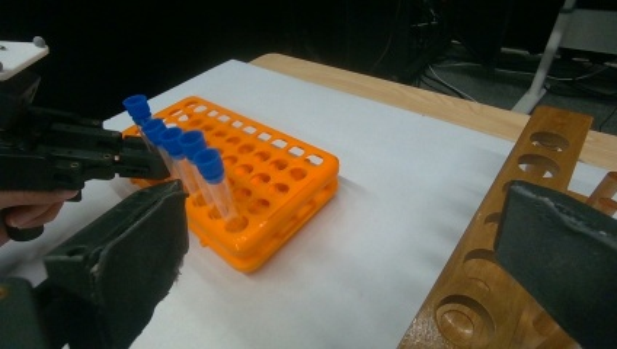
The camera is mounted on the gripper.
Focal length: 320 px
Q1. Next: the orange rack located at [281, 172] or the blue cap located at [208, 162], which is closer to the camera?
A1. blue cap

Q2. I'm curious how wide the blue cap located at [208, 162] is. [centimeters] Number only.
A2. 1.4

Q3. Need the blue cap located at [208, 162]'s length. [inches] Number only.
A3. 0.8

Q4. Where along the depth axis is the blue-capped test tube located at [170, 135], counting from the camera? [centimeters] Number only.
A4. 21.8

